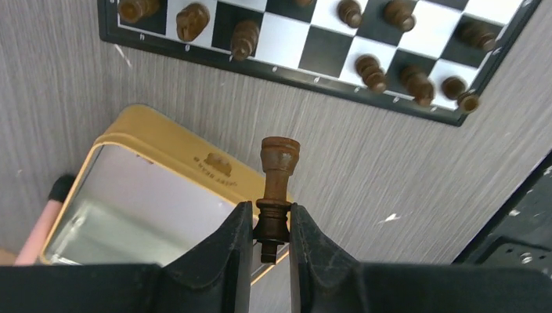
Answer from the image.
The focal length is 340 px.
**Question:** what depth is pixel (297, 170) at
**Answer:** 32.0 centimetres

**Question:** what depth is pixel (384, 123) at
**Answer:** 29.0 centimetres

**Question:** what depth is pixel (327, 27) at
**Answer:** 23.1 centimetres

**Question:** what depth is pixel (272, 155) at
**Answer:** 14.8 centimetres

**Question:** what depth is pixel (187, 227) at
**Answer:** 36.8 centimetres

**Question:** what depth is pixel (168, 66) at
**Answer:** 26.6 centimetres

**Question:** camera to pixel (236, 249) distance pls
**Answer:** 8.8 centimetres

**Question:** Work out how far pixel (187, 227) is from pixel (168, 66).
**Answer:** 18.1 centimetres

